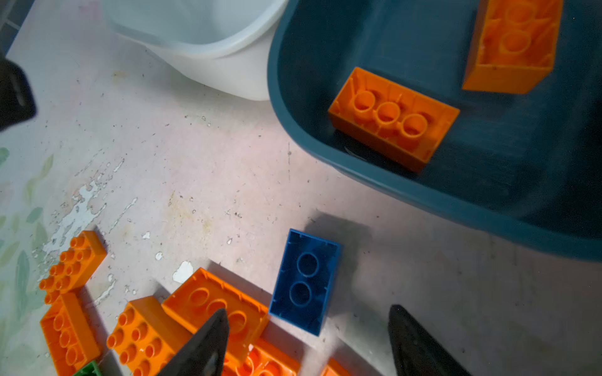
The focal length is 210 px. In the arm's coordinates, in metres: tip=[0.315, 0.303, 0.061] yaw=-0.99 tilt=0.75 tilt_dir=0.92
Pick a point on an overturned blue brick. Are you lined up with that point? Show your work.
Overturned blue brick: at (304, 281)
Spot straight below the gripper: (319, 301)
Gap right in the picture ≈ -0.007 m
Gap up in the picture ≈ 0.011 m
Picture right, in the arm's axes = (cos(yaw), sin(yaw)) = (cos(-0.99), sin(-0.99)) = (0.549, -0.836)
Picture up, in the arm's axes = (-sin(yaw), cos(yaw)) = (0.836, 0.549)
Move = gap right * picture right + gap up * picture up = -0.007 * (0.549, -0.836) + 0.011 * (0.836, 0.549) = (0.005, 0.012) m
Target = tip + move = (0.315, 0.303) + (0.005, 0.012) = (0.320, 0.315) m
Distance to move = sqrt(0.005^2 + 0.012^2) = 0.013 m
Lined up (within 0.02 m)? 0.013 < 0.02, so yes
